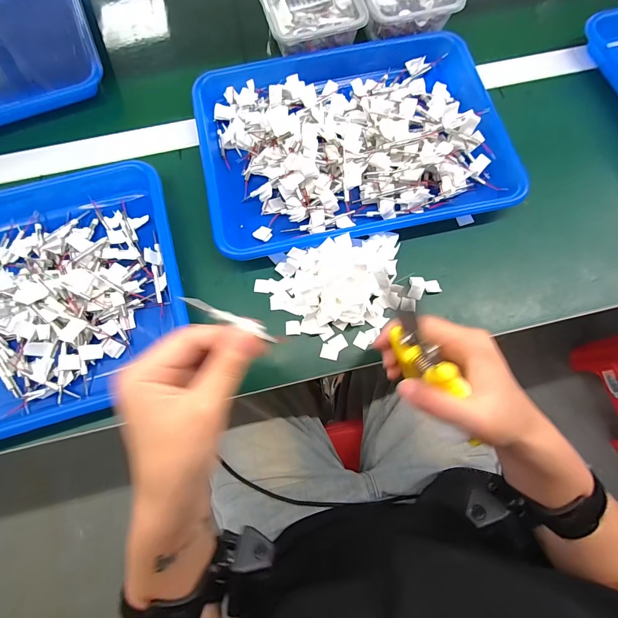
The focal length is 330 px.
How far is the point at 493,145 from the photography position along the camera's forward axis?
1.209 feet

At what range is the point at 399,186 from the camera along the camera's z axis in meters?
0.355

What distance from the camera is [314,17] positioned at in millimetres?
390

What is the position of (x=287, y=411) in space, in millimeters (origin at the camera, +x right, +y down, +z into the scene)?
(-31, 151, 483)

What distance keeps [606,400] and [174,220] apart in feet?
4.008

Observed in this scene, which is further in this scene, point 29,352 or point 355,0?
point 355,0

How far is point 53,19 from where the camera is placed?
1.949ft

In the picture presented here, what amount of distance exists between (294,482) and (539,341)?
0.971 meters

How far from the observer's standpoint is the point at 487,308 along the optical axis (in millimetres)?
338

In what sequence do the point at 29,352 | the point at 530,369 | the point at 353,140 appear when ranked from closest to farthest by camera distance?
the point at 29,352, the point at 353,140, the point at 530,369

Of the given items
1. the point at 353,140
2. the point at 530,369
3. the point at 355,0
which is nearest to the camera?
the point at 353,140

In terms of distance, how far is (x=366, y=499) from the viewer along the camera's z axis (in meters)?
0.407

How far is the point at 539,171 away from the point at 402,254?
0.202 metres

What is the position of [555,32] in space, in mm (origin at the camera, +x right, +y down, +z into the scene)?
(425, -476, 567)

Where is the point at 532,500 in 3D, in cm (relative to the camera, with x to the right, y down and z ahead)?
(18.2, 15.6, 26.8)

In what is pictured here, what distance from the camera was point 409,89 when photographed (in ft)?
1.281

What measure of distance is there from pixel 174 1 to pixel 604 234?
650 millimetres

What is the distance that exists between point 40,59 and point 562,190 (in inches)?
34.49

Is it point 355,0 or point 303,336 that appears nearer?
point 303,336

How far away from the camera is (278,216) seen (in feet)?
1.176

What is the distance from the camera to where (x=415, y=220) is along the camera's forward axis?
35.4 cm

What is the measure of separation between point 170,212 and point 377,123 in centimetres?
25.1

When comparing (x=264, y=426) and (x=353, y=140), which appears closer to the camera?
(x=353, y=140)
